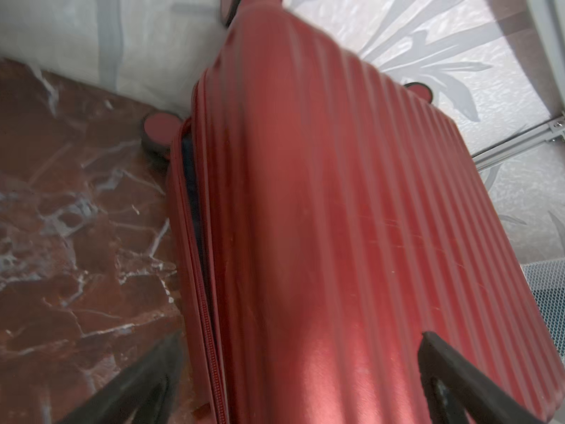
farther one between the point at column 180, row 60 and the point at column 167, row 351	point at column 180, row 60
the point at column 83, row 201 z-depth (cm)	28.3
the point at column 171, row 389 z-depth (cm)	9.2
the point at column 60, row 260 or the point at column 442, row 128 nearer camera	point at column 60, row 260
